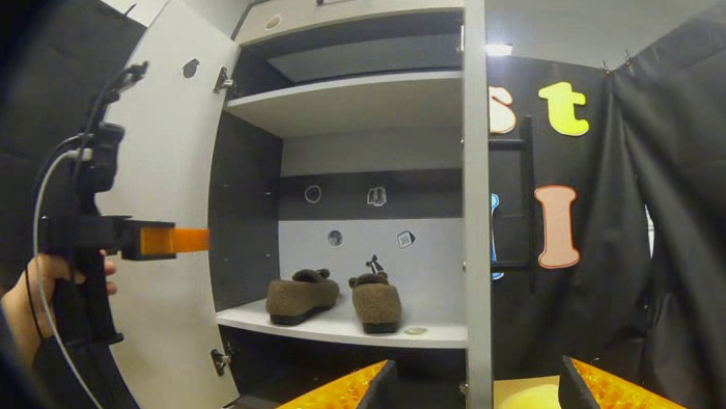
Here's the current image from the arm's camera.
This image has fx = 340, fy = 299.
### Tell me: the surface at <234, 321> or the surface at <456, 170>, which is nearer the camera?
the surface at <234, 321>

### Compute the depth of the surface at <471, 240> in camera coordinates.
approximately 7.5 inches

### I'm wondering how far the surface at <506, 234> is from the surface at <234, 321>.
approximately 31.5 inches

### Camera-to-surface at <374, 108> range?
approximately 25.0 inches

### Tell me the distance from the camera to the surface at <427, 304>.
approximately 26.0 inches

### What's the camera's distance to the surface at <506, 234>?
approximately 36.9 inches

